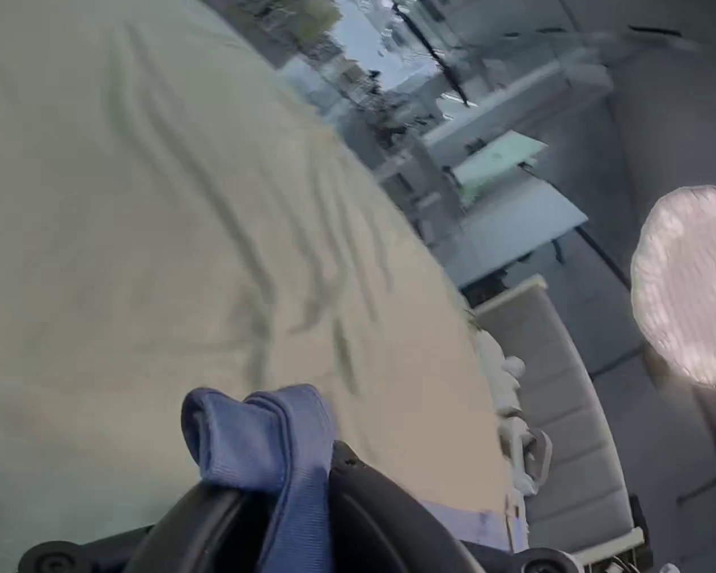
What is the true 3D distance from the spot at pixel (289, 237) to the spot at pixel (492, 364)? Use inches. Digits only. 34.7
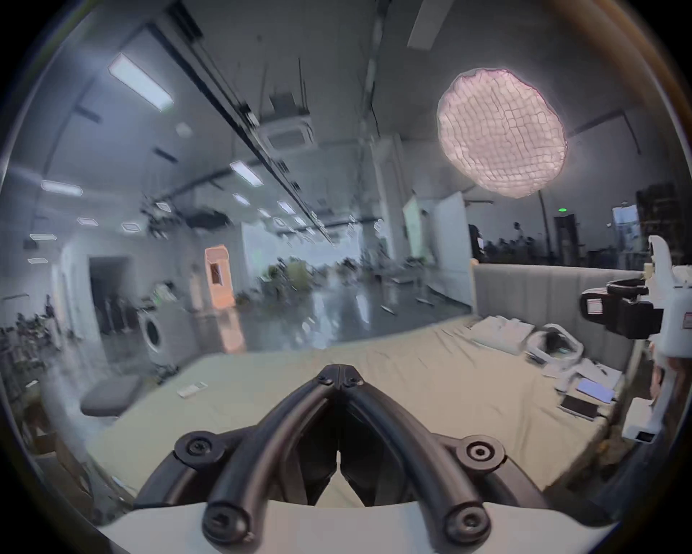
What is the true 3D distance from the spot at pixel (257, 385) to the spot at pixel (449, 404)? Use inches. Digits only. 36.1
